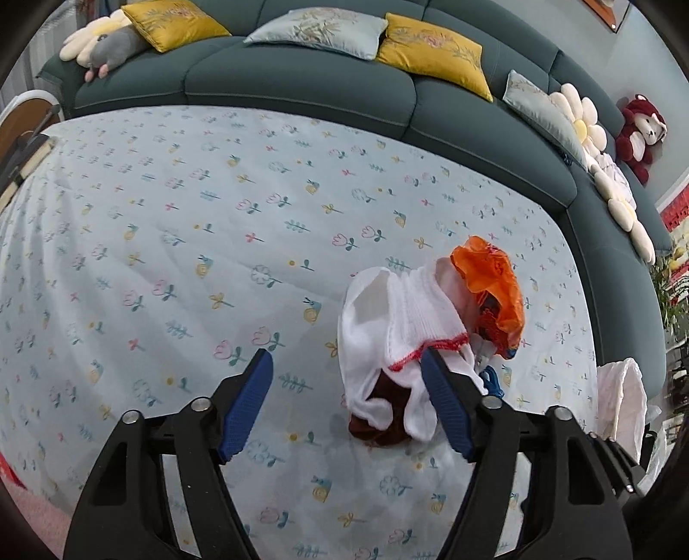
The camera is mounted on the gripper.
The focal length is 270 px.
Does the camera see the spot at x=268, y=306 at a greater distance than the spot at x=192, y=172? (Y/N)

N

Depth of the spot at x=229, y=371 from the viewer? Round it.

17 centimetres

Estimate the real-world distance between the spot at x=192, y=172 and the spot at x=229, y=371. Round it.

22 centimetres

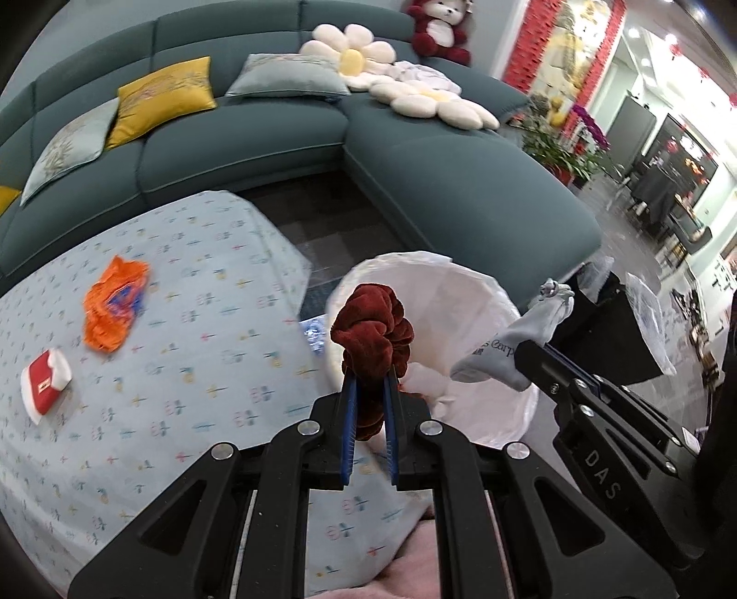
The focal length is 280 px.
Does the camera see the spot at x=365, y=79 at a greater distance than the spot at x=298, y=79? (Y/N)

Y

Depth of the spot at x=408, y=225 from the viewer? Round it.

69 centimetres

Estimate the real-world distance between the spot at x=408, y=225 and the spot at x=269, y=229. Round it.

35 centimetres

